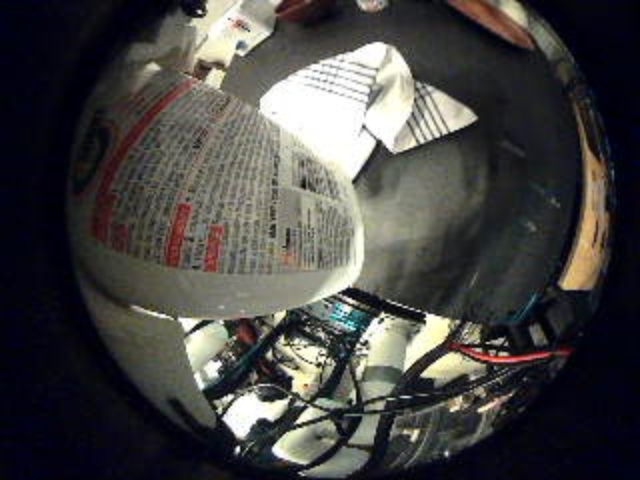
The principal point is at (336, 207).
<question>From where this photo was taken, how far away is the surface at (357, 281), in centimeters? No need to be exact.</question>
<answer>It's about 26 cm away.</answer>
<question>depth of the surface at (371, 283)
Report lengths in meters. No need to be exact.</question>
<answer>0.25 m from the camera.</answer>
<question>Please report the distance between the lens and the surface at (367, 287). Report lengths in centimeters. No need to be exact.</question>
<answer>The depth is 25 cm.</answer>
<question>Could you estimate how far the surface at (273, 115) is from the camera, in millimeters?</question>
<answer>268 mm from the camera.</answer>
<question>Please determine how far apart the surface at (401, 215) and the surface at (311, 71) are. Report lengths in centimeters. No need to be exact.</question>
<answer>Around 25 cm.</answer>
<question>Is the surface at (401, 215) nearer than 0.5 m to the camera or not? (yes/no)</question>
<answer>Yes</answer>
